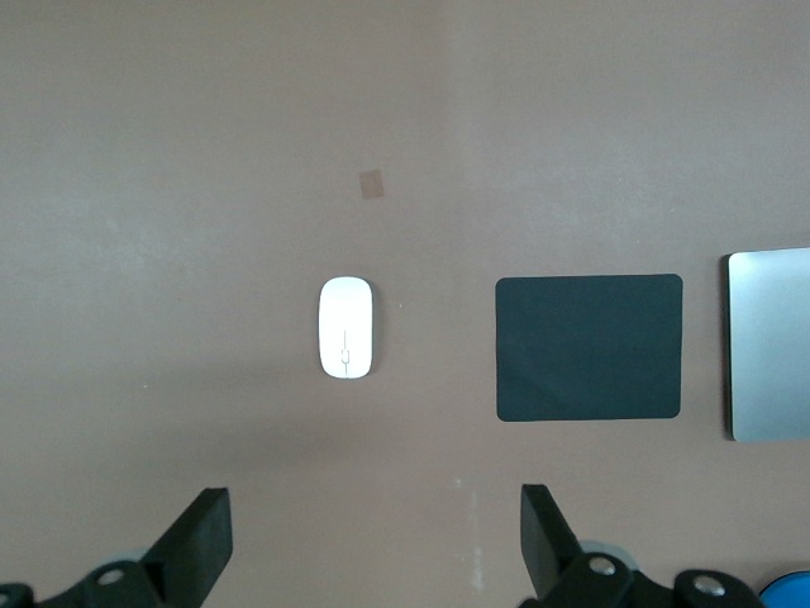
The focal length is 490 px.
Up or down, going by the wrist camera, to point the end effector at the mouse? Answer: up
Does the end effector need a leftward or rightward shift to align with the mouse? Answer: left
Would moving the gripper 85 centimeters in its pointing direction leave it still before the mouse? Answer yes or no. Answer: No.
